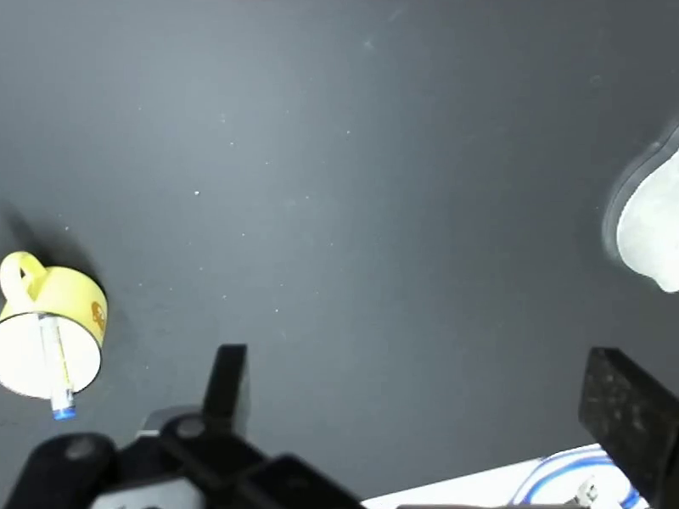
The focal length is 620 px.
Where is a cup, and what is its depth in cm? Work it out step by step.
Location: (71, 298)
Edges: (34, 397), (60, 265)
Apparent span = √((60 − 34)² + (397 − 265)²) = 135 px
Actual span ≈ 12.0 cm
Distance from the camera = focal length × actual span / apparent span = 620 × 12.0 / 135 = 55.1 cm
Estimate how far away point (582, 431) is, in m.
0.84
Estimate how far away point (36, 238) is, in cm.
56.6
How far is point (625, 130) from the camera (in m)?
0.60
